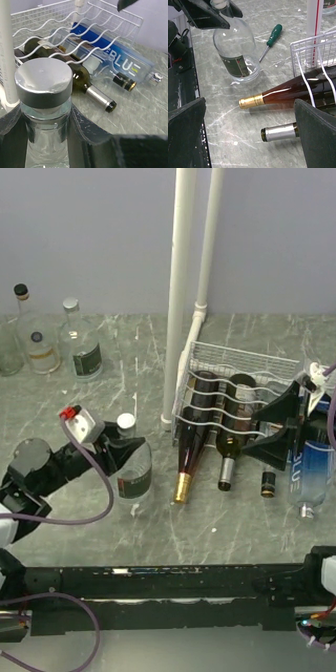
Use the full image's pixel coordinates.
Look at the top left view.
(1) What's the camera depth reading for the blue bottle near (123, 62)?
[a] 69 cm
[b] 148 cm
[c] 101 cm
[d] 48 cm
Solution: [d]
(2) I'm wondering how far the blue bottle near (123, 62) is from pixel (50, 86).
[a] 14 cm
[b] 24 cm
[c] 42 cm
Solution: [c]
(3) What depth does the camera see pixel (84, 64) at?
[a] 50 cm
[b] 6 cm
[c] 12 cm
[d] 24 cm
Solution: [a]
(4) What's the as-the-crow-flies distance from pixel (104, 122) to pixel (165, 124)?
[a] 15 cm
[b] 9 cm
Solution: [a]
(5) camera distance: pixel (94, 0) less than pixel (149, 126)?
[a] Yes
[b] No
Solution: [b]
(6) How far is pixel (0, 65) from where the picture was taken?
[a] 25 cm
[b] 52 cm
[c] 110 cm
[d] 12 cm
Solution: [a]
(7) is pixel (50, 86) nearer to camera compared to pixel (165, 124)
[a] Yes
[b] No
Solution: [a]
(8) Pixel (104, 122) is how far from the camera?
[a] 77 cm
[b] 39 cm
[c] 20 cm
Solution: [b]
